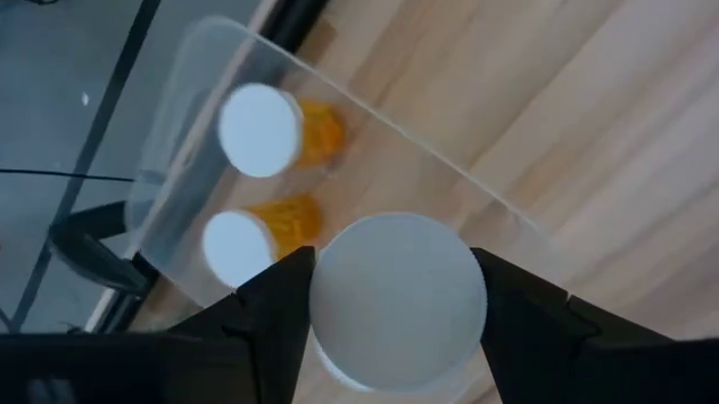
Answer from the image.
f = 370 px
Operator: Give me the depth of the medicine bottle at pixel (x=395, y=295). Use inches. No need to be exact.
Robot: roughly 3 inches
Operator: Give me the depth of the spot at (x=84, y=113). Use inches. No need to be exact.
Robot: roughly 61 inches
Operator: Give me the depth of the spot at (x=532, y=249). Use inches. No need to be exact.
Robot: roughly 8 inches
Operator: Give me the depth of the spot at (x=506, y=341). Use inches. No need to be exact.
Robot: roughly 3 inches
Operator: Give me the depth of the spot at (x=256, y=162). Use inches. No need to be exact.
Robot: roughly 7 inches
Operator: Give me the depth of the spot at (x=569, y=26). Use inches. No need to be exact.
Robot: roughly 7 inches
